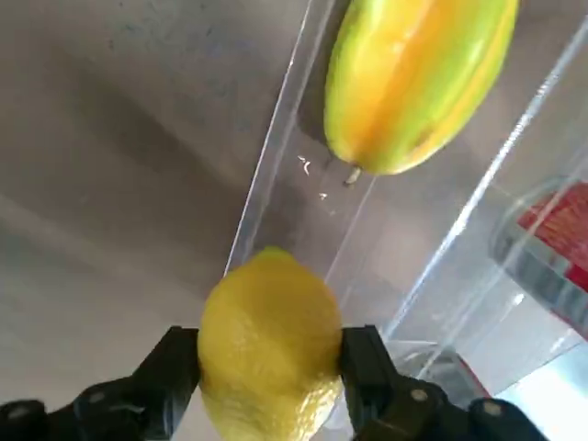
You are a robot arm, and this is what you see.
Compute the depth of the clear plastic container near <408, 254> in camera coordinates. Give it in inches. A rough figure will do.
10 inches
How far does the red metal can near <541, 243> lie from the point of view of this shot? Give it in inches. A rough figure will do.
5 inches
